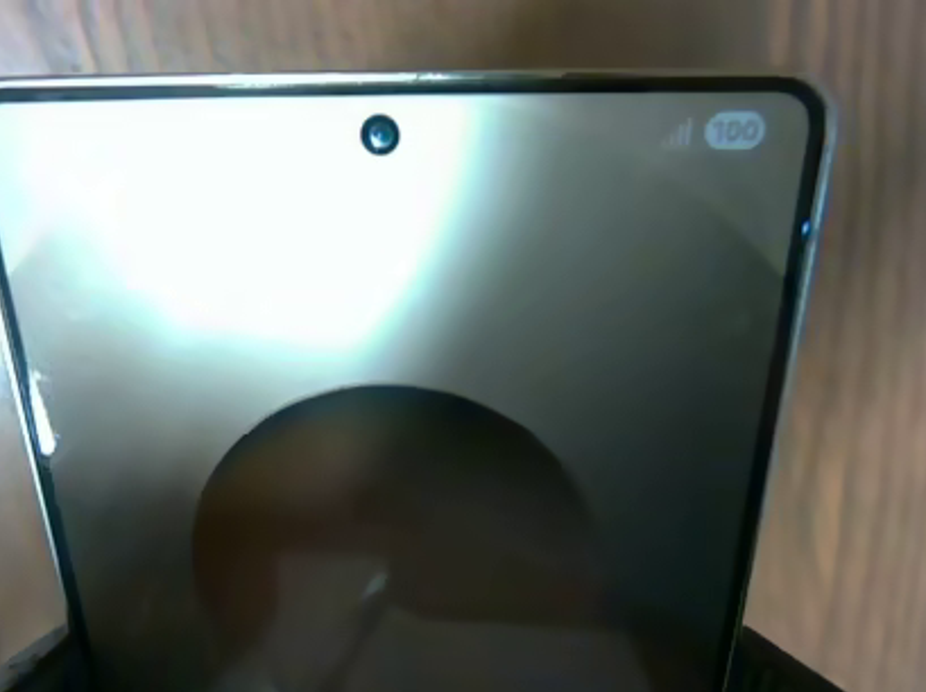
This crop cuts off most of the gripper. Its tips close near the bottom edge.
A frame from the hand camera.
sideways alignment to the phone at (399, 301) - left by 0.1 cm
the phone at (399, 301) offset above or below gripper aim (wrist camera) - up by 5.2 cm
